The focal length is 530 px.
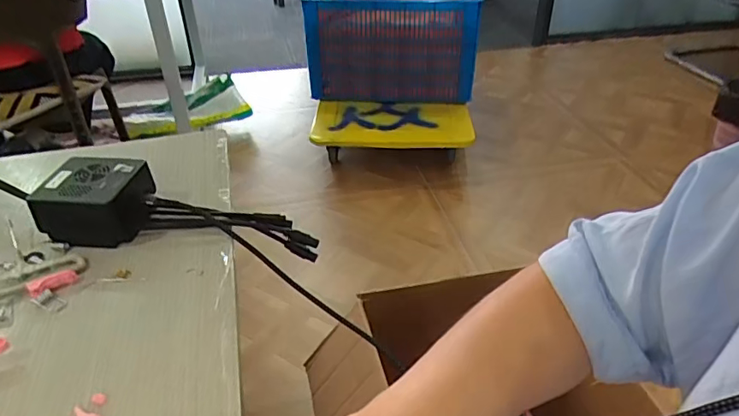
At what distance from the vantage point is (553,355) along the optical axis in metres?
0.297

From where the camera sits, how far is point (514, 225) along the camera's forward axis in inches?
67.84

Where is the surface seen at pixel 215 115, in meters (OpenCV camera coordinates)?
(-0.628, -0.380, 2.149)

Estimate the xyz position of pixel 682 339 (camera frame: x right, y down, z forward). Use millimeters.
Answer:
(165, 69, 278)

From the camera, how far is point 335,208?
1.793 m

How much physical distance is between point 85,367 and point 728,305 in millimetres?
384

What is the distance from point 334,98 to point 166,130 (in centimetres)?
68.0

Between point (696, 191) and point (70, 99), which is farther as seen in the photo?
point (70, 99)

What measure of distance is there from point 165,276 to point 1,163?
30.7 centimetres

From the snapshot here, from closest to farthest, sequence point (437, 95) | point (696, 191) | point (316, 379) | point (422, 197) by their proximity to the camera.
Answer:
1. point (696, 191)
2. point (316, 379)
3. point (422, 197)
4. point (437, 95)

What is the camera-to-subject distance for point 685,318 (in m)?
0.270

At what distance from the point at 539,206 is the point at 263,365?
108.9 cm

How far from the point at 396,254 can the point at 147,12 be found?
4.025ft

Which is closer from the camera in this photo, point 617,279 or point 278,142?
point 617,279

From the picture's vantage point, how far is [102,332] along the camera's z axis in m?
0.376

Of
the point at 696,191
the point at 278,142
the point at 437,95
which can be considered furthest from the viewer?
the point at 278,142

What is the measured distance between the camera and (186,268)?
1.430 feet

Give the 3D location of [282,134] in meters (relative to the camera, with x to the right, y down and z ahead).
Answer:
(-0.378, -0.318, 2.288)

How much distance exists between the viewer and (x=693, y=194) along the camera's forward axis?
272mm

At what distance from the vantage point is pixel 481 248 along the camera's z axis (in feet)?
5.300

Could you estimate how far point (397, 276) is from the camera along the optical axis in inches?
60.11

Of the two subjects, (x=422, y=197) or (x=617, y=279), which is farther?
(x=422, y=197)

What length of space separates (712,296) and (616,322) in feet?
0.188
